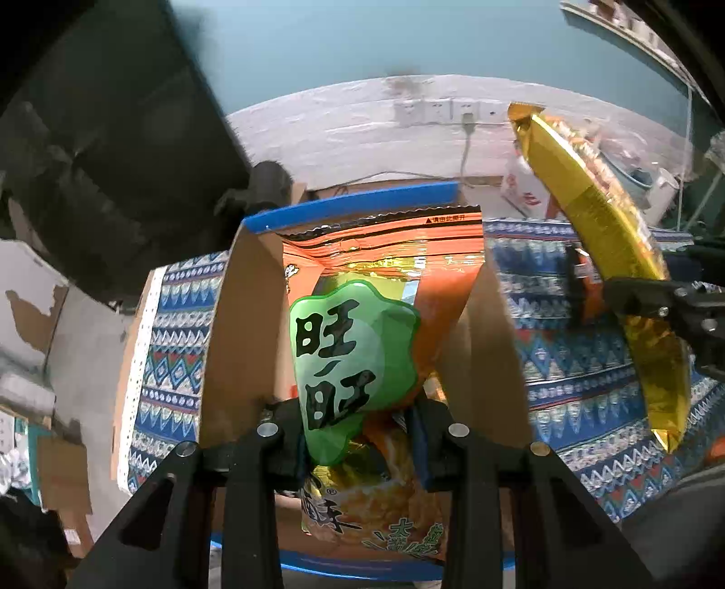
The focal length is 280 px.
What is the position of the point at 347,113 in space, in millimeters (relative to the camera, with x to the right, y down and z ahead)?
(-40, -561, 673)

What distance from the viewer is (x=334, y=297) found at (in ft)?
0.297

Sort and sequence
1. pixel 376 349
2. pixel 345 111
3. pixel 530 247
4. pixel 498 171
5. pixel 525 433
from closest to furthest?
pixel 376 349 < pixel 525 433 < pixel 530 247 < pixel 345 111 < pixel 498 171

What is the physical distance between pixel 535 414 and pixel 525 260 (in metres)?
0.182

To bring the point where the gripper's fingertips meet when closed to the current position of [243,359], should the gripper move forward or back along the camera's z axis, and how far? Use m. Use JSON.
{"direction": "forward", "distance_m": 0.113}

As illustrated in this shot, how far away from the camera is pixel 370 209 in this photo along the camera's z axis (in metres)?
0.257

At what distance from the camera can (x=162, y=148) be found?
0.430 metres

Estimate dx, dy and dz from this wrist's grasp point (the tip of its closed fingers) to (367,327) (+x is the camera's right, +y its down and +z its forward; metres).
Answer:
(0.002, -0.028, -0.048)

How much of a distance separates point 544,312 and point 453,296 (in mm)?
251

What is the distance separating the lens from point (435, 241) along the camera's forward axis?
90mm

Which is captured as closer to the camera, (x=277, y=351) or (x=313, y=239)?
(x=313, y=239)

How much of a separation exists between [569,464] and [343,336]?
0.284 m

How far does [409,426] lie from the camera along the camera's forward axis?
87 millimetres

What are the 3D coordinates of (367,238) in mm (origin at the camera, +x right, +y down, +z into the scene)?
(2, -24, 98)

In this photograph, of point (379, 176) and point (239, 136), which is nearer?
point (239, 136)

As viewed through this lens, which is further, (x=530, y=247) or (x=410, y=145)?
(x=410, y=145)

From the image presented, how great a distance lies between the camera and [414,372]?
0.280ft

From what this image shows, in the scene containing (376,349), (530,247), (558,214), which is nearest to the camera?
(376,349)

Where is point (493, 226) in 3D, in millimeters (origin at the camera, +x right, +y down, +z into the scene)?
(167, -99, 314)

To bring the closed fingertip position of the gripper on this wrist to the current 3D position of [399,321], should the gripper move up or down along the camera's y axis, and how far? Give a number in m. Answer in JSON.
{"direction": "up", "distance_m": 0.030}

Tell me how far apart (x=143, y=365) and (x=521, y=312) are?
53.1 cm

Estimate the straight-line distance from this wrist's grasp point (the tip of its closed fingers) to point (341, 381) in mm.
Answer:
54

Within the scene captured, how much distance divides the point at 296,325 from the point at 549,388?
26.5 cm

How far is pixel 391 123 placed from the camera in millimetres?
699

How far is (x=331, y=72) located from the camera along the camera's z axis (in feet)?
1.805

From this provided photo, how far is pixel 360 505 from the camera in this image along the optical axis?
7.5 cm

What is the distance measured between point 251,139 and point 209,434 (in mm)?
872
